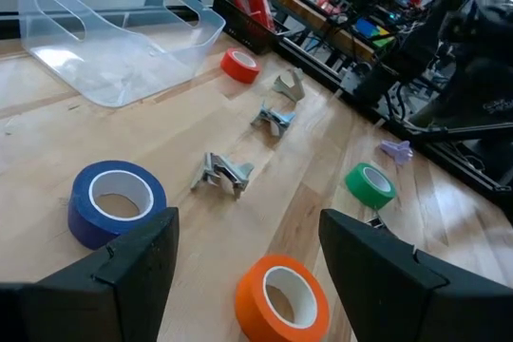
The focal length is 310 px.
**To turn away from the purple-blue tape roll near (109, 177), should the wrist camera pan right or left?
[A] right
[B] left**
[A] right

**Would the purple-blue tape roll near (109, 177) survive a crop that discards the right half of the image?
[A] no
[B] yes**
[B] yes

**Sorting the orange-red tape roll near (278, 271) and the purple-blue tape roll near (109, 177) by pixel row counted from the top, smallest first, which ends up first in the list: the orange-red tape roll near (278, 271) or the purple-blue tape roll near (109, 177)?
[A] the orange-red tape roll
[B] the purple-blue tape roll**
[B] the purple-blue tape roll

